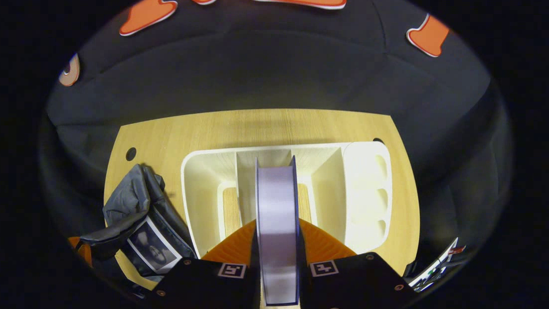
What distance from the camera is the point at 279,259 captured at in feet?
0.358

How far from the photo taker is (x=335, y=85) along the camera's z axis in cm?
37.4

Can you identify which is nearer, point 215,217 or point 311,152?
point 311,152

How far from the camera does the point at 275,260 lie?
10.9cm

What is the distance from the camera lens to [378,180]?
243mm

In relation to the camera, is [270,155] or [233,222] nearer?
[270,155]

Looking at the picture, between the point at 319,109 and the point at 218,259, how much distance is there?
533mm

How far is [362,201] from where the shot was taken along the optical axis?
0.802 ft

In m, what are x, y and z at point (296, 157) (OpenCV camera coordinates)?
(0.038, 0.007, 0.274)

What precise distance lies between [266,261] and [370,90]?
0.512 metres

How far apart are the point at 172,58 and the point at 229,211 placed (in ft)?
1.421

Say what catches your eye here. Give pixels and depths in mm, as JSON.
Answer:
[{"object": "bookshelf", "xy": [365, 193], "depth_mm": 244}]

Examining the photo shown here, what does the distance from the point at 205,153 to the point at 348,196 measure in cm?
24.0

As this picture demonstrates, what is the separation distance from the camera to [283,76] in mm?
346

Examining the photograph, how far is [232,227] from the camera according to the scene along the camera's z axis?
0.351m

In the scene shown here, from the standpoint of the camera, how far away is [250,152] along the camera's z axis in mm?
236

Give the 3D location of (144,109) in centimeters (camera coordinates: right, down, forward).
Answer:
(-42.6, -17.2, 37.2)
